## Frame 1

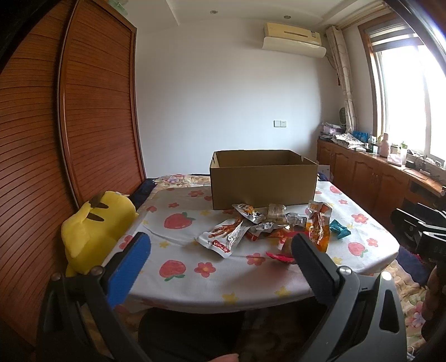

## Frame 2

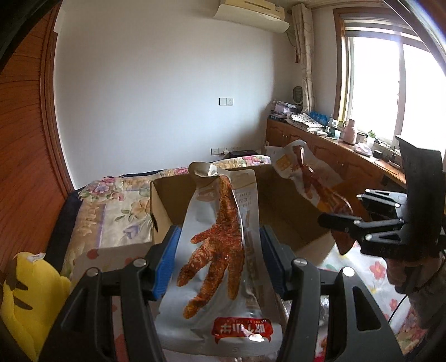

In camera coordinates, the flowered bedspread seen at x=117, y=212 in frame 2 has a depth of 74.9 centimetres.
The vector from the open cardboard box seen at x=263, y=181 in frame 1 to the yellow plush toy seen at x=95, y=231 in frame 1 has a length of 60.9 centimetres.
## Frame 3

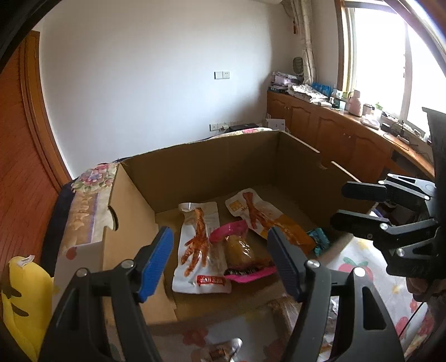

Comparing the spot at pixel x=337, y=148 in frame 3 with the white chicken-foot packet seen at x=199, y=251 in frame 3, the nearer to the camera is the white chicken-foot packet seen at x=199, y=251 in frame 3.
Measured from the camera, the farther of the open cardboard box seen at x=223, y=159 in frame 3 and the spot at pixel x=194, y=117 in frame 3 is the spot at pixel x=194, y=117 in frame 3.
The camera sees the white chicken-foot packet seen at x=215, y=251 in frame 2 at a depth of 10.2 centimetres.
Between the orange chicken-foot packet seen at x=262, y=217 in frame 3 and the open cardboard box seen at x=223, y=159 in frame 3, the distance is 12.3 centimetres.
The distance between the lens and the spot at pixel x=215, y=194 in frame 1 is 46.0 centimetres.
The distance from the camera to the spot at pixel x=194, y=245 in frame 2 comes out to 10.6 centimetres.
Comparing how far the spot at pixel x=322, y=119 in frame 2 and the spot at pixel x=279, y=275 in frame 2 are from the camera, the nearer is the spot at pixel x=279, y=275 in frame 2.
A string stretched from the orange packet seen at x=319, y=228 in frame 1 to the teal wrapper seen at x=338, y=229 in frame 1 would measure 5.6 centimetres.
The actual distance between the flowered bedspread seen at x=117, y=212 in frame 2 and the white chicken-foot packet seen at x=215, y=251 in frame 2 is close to 83.8 centimetres.
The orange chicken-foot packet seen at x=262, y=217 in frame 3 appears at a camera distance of 28.0 centimetres.
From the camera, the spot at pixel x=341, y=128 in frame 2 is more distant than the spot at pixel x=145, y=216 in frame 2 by 62.2 centimetres.
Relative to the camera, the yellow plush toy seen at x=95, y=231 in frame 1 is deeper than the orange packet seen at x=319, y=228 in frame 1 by 16.8 centimetres.
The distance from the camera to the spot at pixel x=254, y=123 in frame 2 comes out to 204.8 centimetres.
